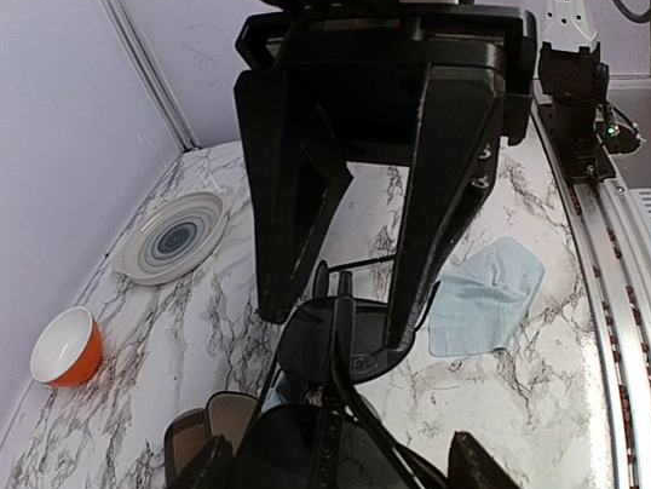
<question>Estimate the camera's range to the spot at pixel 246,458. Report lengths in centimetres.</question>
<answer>9.3 cm</answer>
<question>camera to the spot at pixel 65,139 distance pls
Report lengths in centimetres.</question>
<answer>61.3 cm</answer>
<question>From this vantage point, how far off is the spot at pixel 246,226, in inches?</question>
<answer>22.6 in</answer>
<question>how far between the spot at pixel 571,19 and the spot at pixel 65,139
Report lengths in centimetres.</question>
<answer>78.2 cm</answer>
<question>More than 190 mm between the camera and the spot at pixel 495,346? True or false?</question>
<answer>true</answer>
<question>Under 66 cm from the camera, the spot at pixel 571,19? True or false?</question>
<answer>true</answer>
